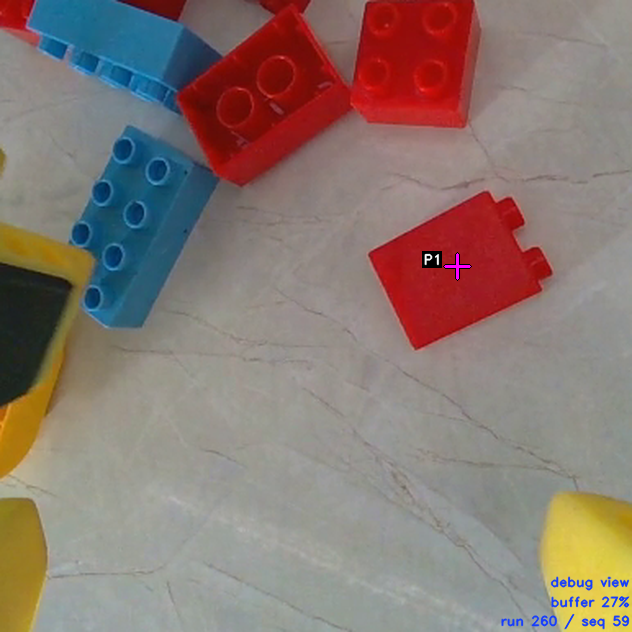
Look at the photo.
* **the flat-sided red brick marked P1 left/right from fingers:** 0.047 metres right.
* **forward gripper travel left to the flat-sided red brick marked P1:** 0.095 metres.
